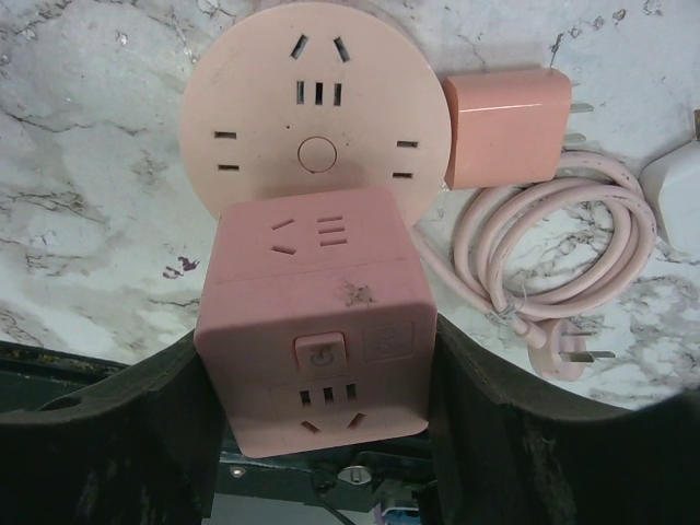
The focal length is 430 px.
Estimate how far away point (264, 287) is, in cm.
10.7
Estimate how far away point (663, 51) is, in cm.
17.0
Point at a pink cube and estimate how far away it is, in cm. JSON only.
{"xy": [314, 334], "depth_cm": 10.2}
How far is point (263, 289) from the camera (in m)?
0.106
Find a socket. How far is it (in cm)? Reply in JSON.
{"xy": [312, 98], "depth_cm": 14.7}
